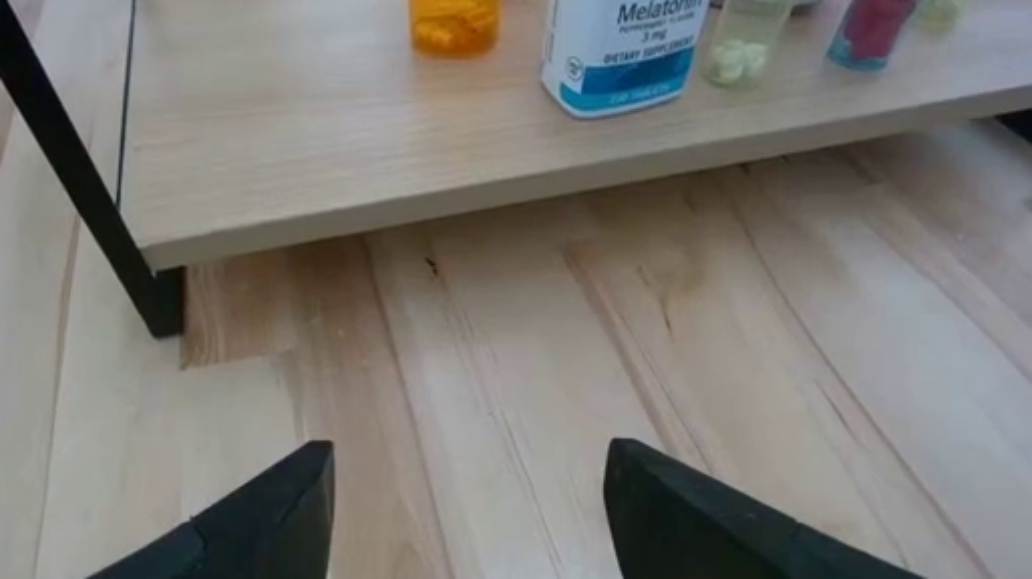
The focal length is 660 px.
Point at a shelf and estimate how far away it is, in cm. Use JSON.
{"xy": [568, 131], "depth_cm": 24.5}
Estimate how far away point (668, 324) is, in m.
0.246
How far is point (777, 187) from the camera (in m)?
0.291
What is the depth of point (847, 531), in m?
0.196
